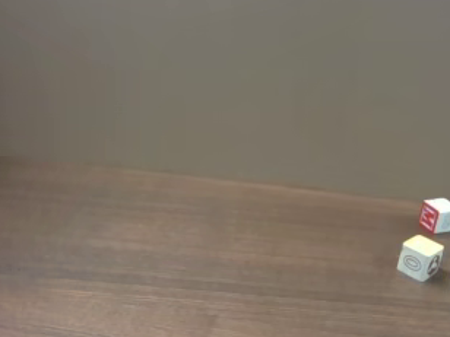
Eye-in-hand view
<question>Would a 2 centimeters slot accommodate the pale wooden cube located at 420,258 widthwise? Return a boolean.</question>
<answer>False</answer>
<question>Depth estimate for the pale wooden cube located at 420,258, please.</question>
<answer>I'd say 451 millimeters.</answer>
